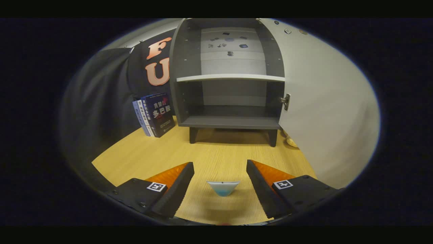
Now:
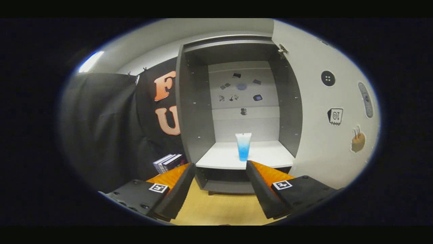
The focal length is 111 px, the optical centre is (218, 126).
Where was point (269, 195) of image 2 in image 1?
on the gripper
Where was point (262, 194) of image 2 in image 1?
on the gripper
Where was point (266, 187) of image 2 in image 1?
on the gripper
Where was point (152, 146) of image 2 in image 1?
hidden
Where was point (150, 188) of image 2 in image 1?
on the gripper
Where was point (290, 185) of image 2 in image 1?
on the gripper
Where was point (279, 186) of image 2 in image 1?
on the gripper
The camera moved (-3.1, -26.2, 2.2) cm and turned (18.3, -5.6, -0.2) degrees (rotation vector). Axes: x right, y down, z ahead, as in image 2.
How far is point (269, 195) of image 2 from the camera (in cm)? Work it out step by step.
Match in image 1: it moves with the camera, so can't triangulate
Estimated depth ≈ 6.7 cm
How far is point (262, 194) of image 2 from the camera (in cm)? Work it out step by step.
Match in image 1: it moves with the camera, so can't triangulate
Estimated depth ≈ 7.8 cm
